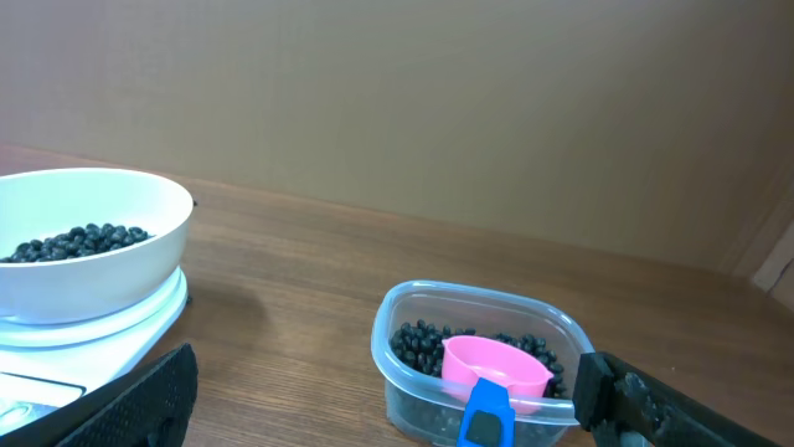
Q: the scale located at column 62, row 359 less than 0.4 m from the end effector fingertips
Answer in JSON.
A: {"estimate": true}
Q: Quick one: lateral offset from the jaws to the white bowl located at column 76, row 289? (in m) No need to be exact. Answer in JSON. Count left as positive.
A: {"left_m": 0.21}
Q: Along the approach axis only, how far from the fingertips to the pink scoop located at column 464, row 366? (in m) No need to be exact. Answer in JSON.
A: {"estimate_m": 0.13}
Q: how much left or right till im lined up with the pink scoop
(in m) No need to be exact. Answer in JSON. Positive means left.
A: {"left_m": -0.05}
